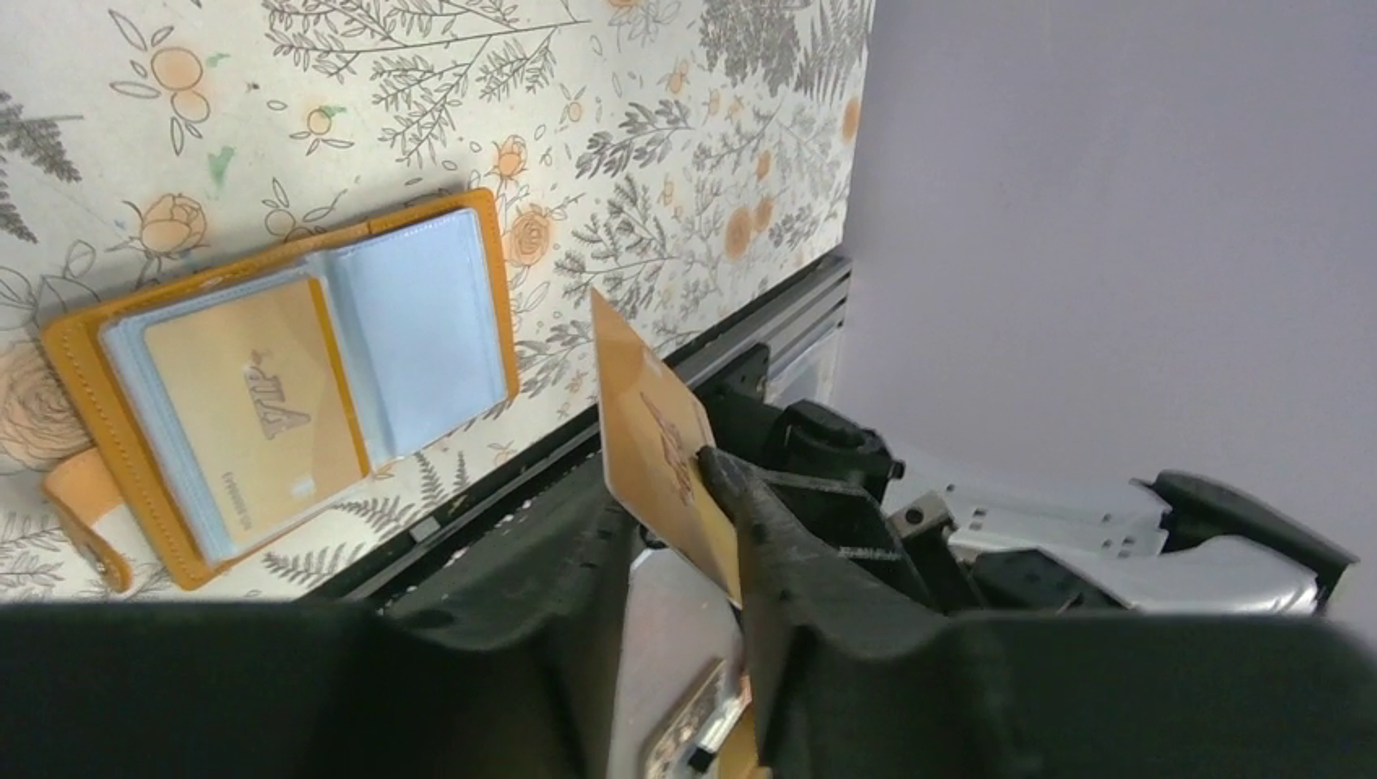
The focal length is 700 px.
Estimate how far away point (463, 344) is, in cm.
30.2
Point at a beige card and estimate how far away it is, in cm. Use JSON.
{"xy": [246, 356], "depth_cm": 22.4}
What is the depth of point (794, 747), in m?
0.067
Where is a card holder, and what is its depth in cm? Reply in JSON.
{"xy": [393, 279], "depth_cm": 26.3}
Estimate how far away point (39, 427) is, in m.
0.193
